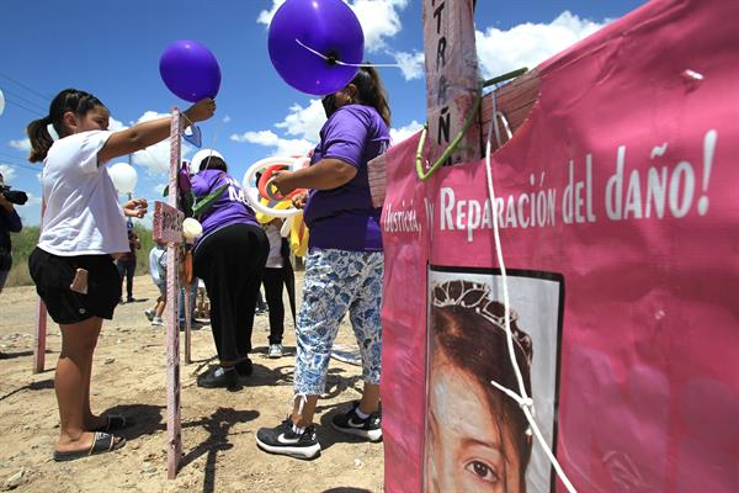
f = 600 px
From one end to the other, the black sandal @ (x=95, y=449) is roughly 0.7 ft.
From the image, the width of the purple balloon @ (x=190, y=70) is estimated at 0.6 ft.
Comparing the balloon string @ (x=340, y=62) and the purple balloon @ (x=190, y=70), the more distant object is the purple balloon.
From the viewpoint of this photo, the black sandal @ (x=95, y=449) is 6.1 ft away.
